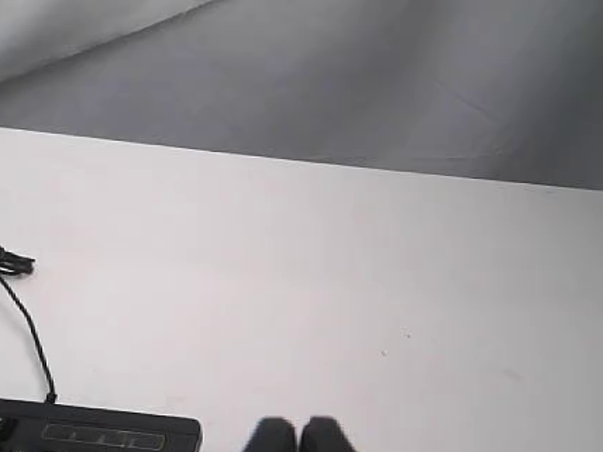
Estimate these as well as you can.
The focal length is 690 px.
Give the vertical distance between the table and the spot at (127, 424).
Measured up from the table, the spot at (127, 424) is at 0.8 inches.
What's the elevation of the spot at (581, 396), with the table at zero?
Relative to the table, the height of the spot at (581, 396) is 0.0 inches.
